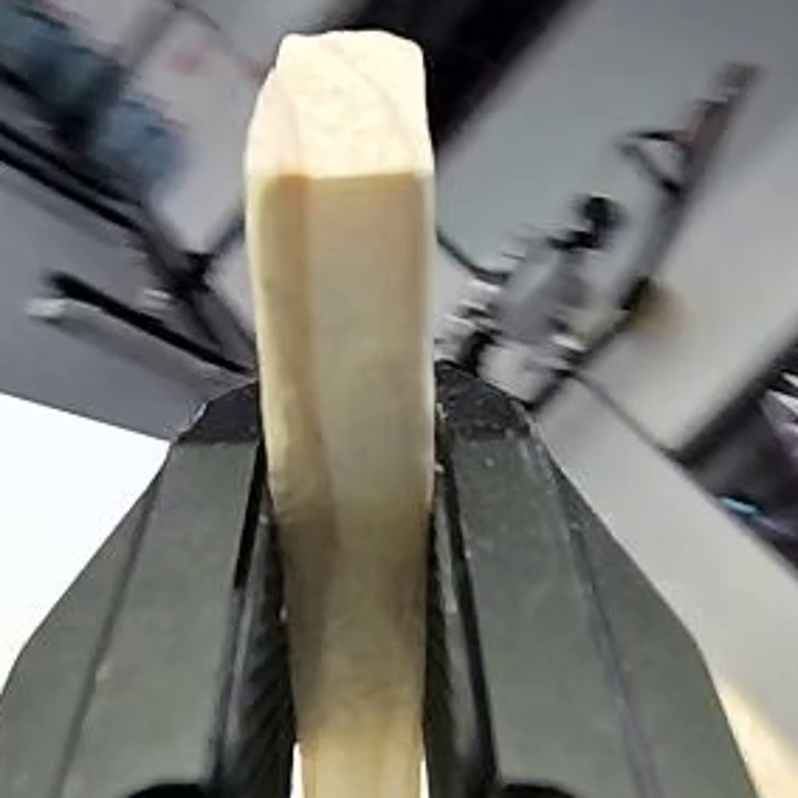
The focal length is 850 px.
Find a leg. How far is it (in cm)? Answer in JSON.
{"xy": [342, 207], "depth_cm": 6.3}
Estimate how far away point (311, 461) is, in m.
0.071
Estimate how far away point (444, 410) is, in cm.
8.4
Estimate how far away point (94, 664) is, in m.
0.061
